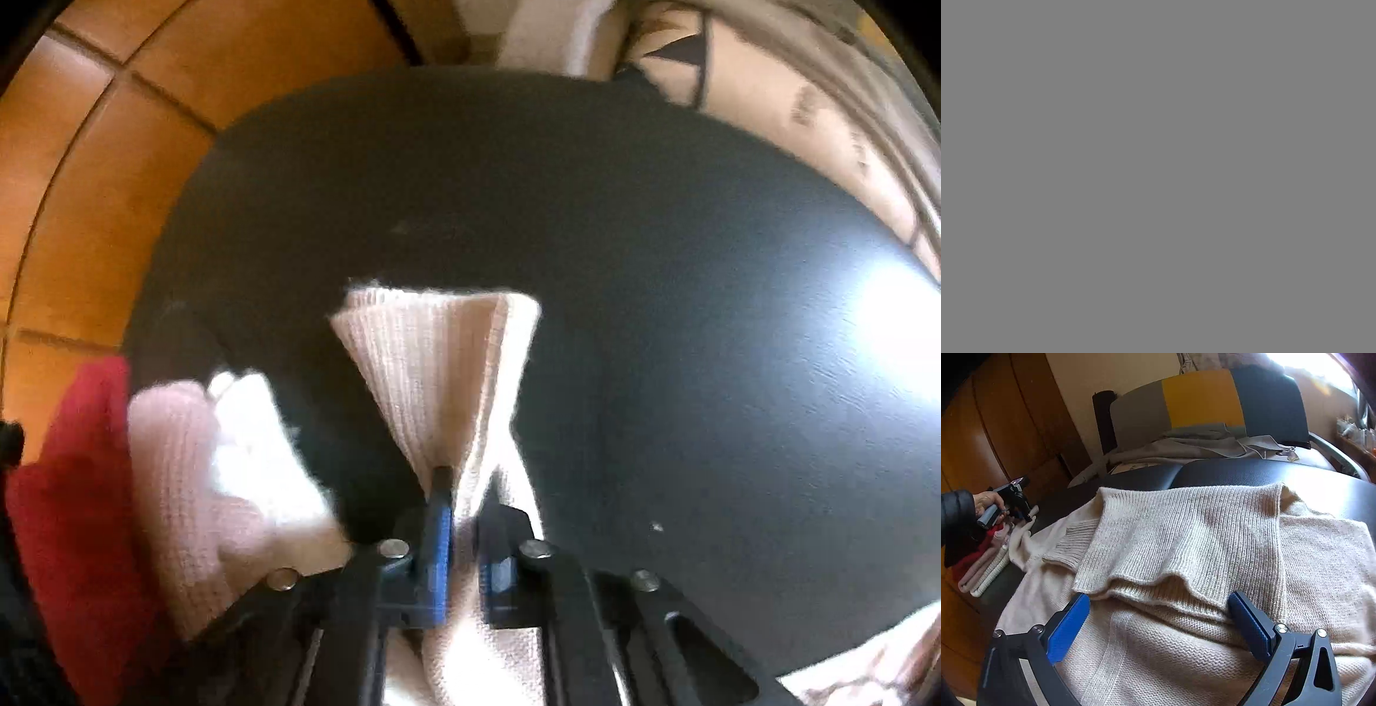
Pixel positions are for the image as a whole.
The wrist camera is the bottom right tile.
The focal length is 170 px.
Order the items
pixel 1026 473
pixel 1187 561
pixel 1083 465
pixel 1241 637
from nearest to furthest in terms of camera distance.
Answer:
pixel 1241 637
pixel 1187 561
pixel 1026 473
pixel 1083 465

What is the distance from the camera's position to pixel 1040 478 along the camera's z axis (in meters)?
0.907

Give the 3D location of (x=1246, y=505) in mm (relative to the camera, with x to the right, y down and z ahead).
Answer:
(90, -37, 151)

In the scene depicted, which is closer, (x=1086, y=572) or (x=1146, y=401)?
(x=1086, y=572)

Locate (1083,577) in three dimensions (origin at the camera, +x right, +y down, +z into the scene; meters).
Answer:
(-0.078, 0.037, 0.159)

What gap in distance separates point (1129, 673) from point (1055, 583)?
148 millimetres

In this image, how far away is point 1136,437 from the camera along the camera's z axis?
2.813ft

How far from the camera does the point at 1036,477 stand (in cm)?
88.0

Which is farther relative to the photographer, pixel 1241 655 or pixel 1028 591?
pixel 1028 591

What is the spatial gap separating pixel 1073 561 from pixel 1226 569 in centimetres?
17.1

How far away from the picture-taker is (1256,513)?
0.469ft

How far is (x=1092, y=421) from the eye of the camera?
100.3cm

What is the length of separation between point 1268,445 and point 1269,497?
23.97 inches

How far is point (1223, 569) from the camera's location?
0.122 metres

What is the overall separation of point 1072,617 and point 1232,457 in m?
0.663

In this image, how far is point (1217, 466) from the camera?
31.6cm

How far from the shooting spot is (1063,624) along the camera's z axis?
2.84 inches
